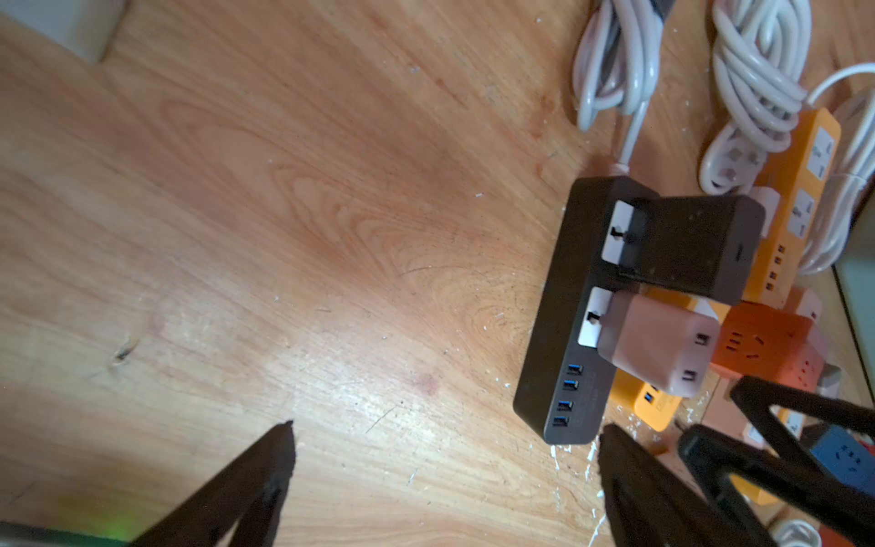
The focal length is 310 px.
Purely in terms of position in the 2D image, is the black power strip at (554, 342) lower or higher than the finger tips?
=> higher
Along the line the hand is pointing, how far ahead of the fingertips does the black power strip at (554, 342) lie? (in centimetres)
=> roughly 8.9 cm
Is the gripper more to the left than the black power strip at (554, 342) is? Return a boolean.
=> true
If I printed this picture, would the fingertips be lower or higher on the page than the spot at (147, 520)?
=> higher
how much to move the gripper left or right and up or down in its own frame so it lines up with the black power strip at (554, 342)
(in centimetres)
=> 7.1 cm to the right, 3.9 cm down
